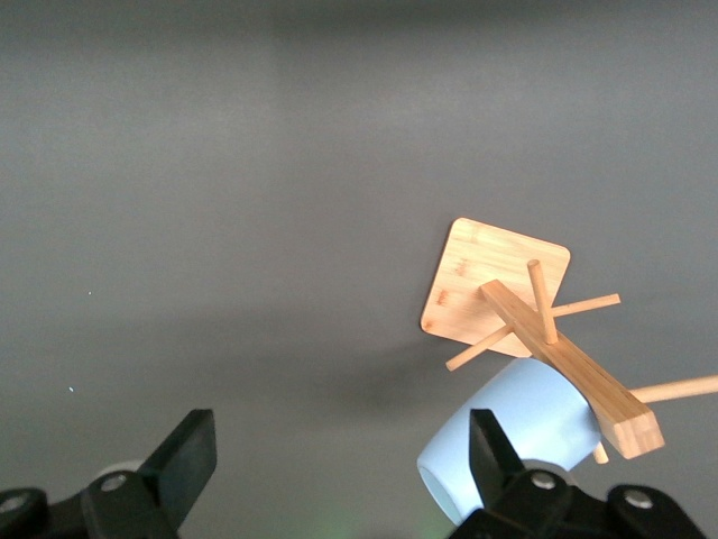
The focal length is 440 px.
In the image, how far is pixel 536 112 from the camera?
1.773 feet

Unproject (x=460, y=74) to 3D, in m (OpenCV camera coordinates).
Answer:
(0.121, -0.242, 0.532)

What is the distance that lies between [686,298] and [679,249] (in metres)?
0.07

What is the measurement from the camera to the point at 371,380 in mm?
618

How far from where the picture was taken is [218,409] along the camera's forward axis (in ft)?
2.07

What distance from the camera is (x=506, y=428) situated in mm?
278

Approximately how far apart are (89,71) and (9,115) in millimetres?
120

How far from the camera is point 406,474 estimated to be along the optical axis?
64.9 centimetres

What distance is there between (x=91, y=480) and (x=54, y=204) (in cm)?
41.5

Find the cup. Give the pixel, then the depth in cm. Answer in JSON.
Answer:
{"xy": [526, 434], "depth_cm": 27.4}

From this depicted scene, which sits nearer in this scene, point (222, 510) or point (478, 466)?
point (478, 466)

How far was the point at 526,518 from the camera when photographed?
0.09m

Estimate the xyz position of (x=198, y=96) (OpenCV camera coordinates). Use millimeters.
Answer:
(-206, -220, 541)

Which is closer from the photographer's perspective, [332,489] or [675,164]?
[675,164]

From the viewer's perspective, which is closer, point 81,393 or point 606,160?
point 606,160

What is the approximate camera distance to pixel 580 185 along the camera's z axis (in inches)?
22.00

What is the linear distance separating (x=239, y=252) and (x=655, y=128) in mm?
558

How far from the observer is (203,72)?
535mm
